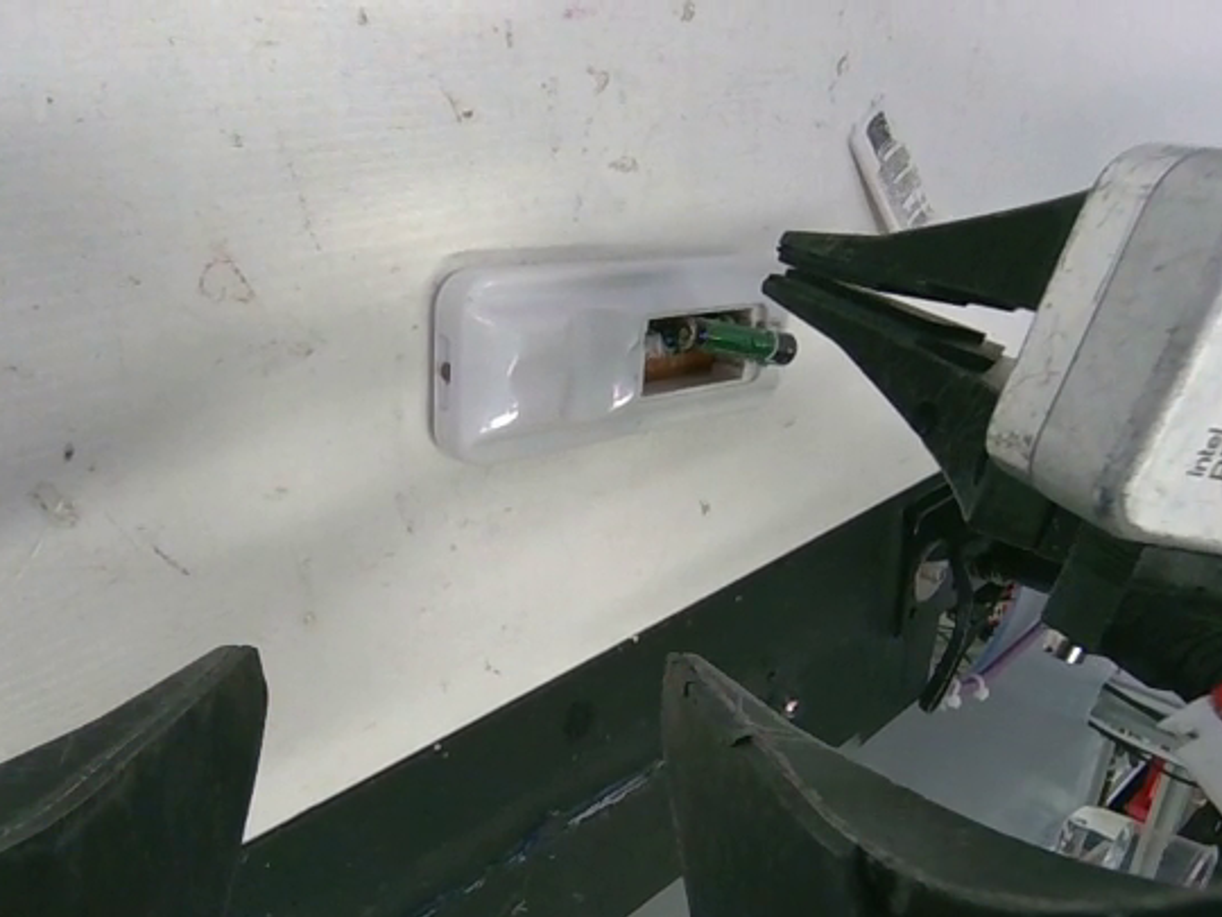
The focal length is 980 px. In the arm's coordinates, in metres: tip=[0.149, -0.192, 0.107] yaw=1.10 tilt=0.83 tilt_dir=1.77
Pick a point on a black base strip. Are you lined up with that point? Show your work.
Black base strip: pixel (514, 770)
Spot straight below the gripper: (183, 494)
Offset right in the image ~ 0.101 m
Offset up in the image ~ -0.121 m
Image right, in the arm's axes = (cos(yaw), sin(yaw)) = (cos(1.10), sin(1.10)) = (0.454, 0.891)
Image up, in the arm's axes = (-sin(yaw), cos(yaw)) = (-0.891, 0.454)
Move = offset right * image right + offset up * image up = 0.101 * (0.454, 0.891) + (-0.121) * (-0.891, 0.454) = (0.154, 0.035) m
Target = tip + move = (0.149, -0.192) + (0.154, 0.035) = (0.303, -0.157) m
Distance to move = sqrt(0.154**2 + 0.035**2) = 0.158 m
Lined up (within 0.02 m)? 0.158 >= 0.02, so no
